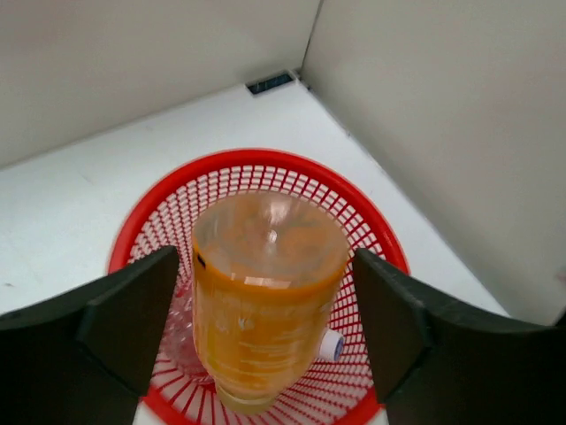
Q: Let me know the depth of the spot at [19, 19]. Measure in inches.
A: It's about 15.6 in away.
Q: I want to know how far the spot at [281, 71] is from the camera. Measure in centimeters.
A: It's roughly 76.4 cm from the lens.
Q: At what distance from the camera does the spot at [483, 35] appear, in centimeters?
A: It's about 49.3 cm away.
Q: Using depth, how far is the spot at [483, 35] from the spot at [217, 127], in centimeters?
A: It comes to 43.2 cm.
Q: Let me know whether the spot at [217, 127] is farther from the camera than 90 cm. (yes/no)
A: no
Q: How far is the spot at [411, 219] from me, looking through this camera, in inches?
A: Approximately 24.6 in.
